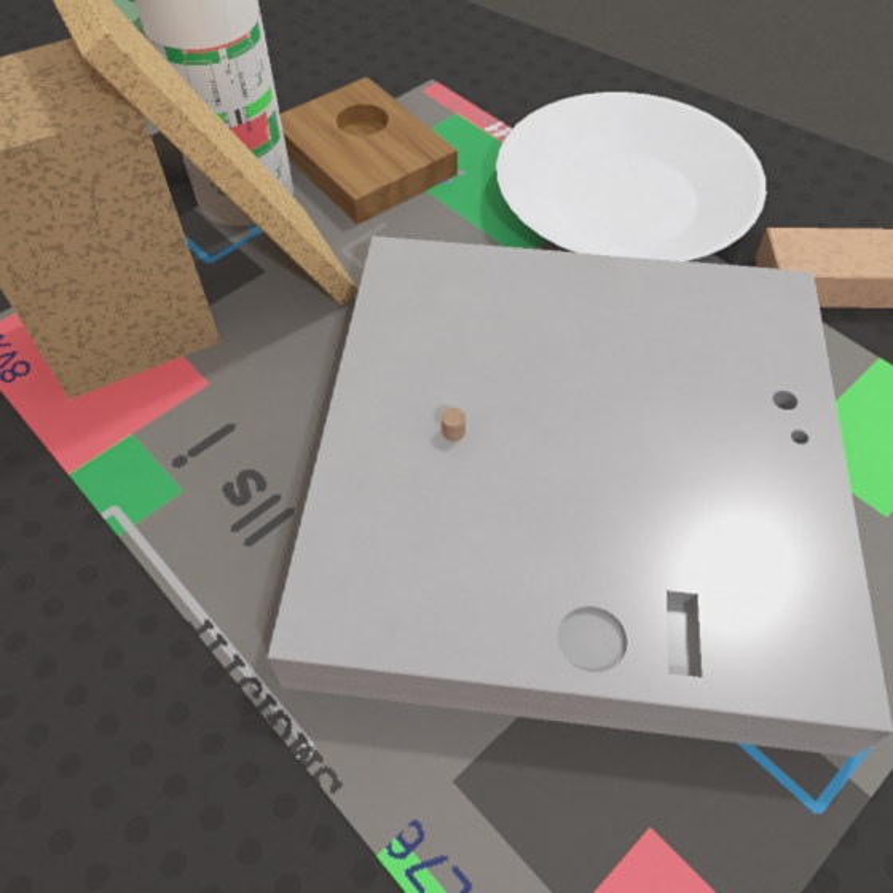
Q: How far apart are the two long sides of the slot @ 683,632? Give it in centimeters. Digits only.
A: 1.1
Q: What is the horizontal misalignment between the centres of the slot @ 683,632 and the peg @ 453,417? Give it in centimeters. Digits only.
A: 11.6
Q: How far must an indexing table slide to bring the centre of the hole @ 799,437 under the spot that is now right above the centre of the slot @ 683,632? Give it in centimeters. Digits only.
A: 10.1
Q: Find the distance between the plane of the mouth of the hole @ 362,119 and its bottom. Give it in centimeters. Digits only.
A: 1.1
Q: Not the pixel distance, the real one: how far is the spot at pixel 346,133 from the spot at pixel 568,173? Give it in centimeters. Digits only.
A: 13.1
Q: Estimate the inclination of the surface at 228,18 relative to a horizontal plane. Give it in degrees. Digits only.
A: 90
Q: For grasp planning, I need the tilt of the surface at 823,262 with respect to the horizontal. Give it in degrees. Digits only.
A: 0
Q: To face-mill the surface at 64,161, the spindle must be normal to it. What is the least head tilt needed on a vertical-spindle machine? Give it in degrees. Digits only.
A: 90
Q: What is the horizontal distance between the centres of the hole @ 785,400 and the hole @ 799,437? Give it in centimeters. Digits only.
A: 1.9
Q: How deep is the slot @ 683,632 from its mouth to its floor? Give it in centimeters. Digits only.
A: 0.9
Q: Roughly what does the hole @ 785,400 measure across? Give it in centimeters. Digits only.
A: 1.0
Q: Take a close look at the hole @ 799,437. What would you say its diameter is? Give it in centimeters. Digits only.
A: 0.7
